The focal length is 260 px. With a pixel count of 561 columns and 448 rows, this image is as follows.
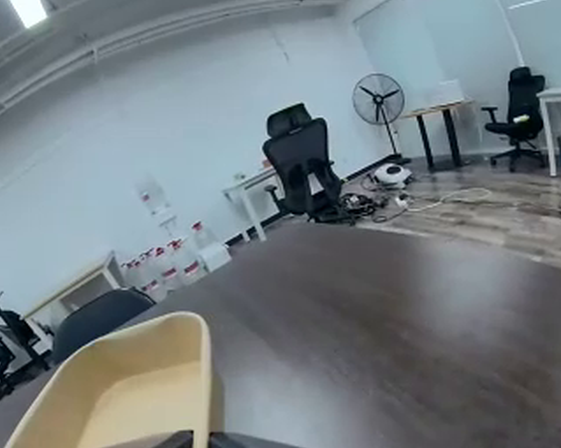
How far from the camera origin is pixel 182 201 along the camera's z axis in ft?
9.886

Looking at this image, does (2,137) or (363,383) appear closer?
(363,383)

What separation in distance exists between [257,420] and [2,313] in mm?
2795

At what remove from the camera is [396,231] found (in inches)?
85.22

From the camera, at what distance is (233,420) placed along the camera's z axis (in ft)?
0.600

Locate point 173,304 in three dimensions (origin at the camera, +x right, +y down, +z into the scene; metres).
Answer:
(-0.202, 0.150, 0.461)

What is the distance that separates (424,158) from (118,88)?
4081mm

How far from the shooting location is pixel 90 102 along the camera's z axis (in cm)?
255.0

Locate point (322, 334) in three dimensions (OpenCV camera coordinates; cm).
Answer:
(4.7, 11.0, 26.1)

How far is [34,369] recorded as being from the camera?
187.2 cm

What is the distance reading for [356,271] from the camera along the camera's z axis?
0.359 metres

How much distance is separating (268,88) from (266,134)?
63.2 centimetres

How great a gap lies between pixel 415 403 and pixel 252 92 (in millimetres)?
3773

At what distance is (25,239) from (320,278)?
11.059 feet

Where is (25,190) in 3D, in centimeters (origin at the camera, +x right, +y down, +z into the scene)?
(-273.2, -58.3, 218.3)

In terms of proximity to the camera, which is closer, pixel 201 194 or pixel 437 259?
pixel 437 259

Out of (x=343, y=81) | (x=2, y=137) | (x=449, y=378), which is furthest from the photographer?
(x=343, y=81)

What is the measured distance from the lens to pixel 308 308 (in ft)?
1.032

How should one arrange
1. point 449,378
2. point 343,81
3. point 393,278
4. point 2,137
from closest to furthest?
point 449,378 < point 393,278 < point 2,137 < point 343,81

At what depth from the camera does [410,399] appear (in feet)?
0.539

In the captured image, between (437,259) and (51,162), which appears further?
(51,162)

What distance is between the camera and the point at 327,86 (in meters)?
3.973

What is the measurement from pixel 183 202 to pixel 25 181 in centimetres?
186.7
